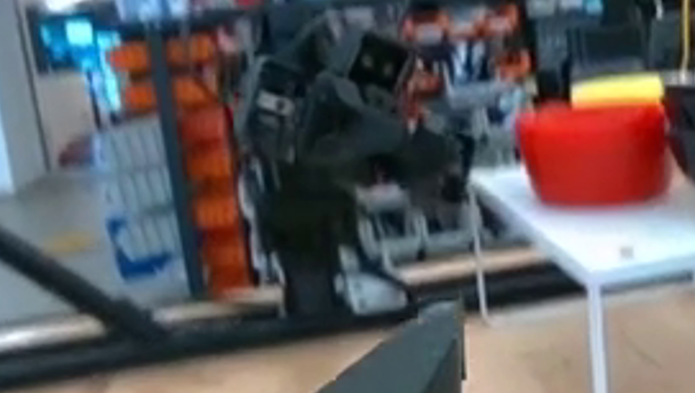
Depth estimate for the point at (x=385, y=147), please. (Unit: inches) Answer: 22.4 in
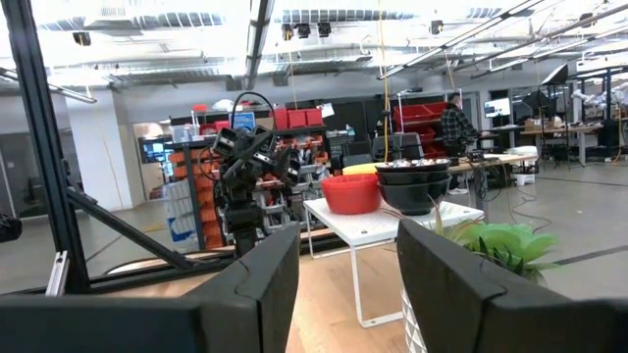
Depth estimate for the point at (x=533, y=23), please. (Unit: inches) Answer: 177.1 in
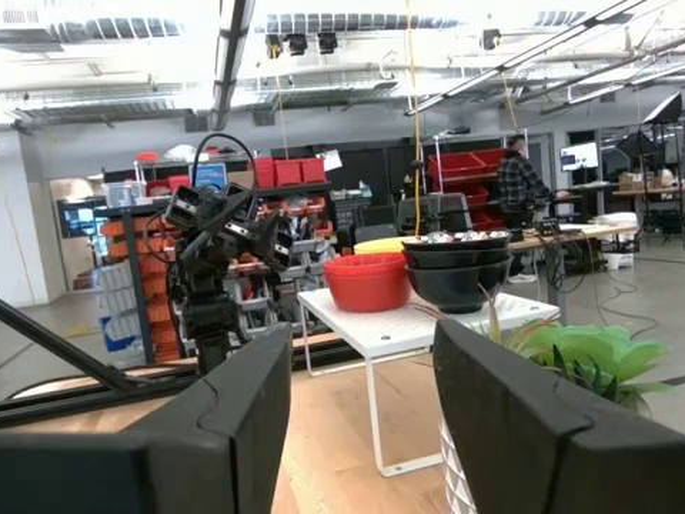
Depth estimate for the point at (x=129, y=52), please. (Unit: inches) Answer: 152.2 in
